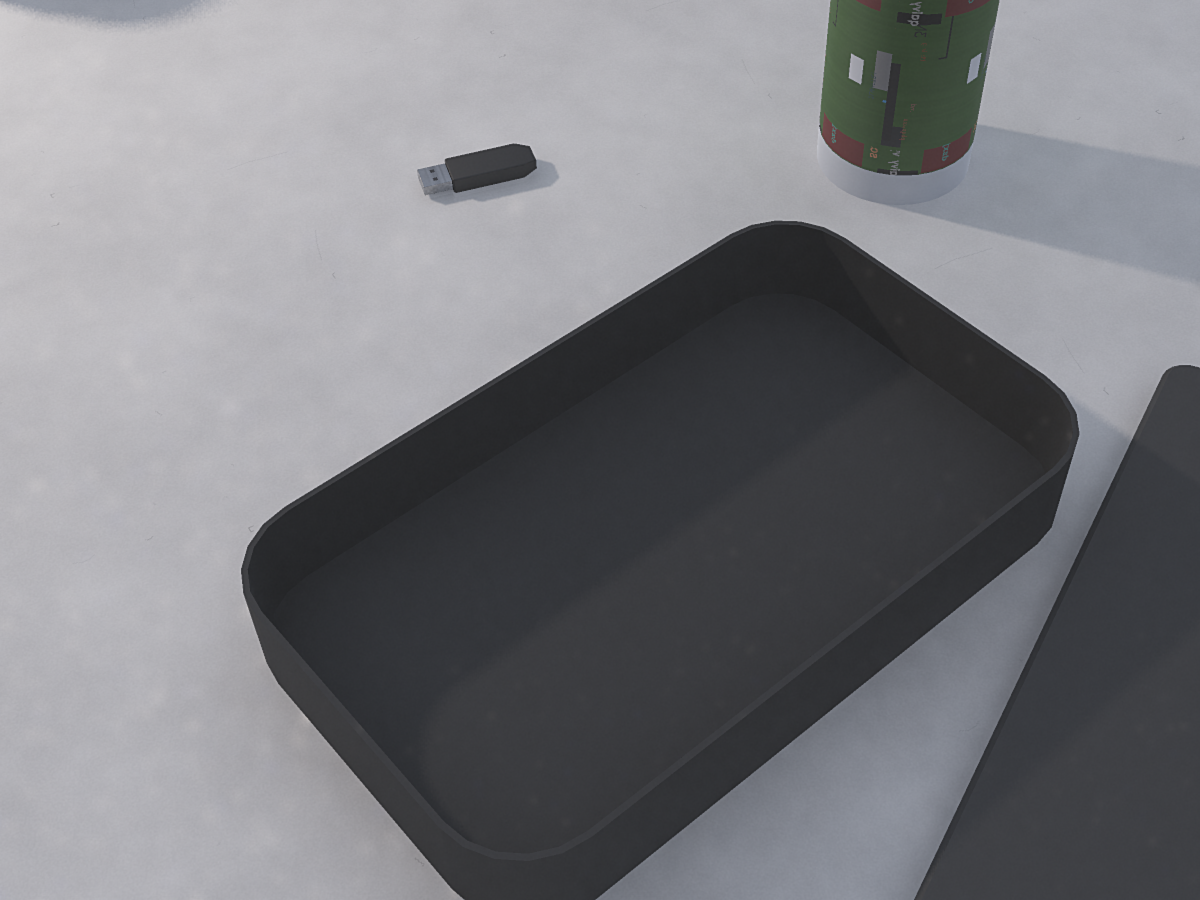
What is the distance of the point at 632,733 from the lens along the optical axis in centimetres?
48.0

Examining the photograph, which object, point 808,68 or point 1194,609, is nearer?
point 1194,609

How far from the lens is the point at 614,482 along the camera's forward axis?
0.545 m

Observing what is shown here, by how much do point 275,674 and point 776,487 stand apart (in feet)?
0.577

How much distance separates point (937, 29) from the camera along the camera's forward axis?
1.892 ft

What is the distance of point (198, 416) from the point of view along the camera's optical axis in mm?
574

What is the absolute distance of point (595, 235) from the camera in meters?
0.632

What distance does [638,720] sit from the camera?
0.483 metres

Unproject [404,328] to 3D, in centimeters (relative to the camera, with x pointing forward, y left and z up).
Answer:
(60.1, 7.3, 4.6)

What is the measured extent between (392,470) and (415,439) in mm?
13

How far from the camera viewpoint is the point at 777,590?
513 millimetres

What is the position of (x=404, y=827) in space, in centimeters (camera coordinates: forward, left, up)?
(46.0, 5.6, -10.8)

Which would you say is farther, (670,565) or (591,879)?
(670,565)

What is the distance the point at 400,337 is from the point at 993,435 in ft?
0.715

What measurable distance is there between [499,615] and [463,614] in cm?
1.2

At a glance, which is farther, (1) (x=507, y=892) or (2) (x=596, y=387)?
(2) (x=596, y=387)

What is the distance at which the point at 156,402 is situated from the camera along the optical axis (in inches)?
22.81

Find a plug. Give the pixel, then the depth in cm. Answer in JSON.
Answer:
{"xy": [478, 169], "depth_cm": 64.9}
